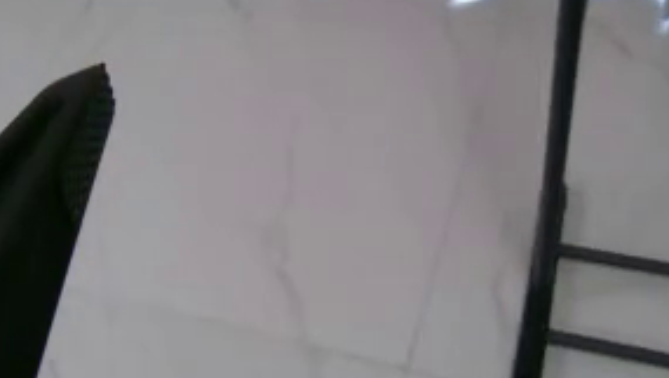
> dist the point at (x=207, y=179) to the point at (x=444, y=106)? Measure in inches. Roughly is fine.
around 18 in
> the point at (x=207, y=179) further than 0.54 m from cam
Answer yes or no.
yes
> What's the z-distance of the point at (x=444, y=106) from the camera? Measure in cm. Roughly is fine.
around 139 cm
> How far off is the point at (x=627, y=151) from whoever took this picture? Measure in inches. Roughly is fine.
around 50 in
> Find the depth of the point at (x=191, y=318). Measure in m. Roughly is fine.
around 1.17 m
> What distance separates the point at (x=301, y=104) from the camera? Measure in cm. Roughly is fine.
around 143 cm
